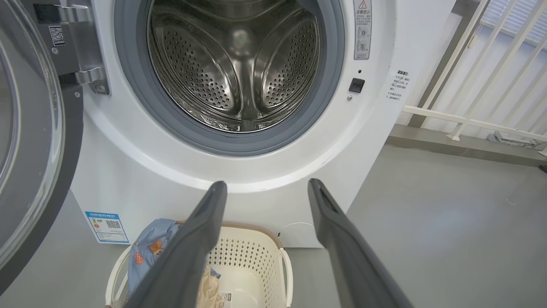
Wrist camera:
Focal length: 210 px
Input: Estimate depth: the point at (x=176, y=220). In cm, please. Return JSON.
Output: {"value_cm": 42.9}
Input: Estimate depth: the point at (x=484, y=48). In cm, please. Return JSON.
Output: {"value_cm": 104.4}
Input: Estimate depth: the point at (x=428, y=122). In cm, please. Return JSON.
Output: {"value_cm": 140.9}
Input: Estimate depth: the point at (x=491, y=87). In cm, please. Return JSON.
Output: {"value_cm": 112.5}
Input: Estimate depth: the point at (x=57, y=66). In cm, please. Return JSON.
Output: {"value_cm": 22.3}
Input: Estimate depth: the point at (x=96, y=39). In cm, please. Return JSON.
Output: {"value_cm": 25.9}
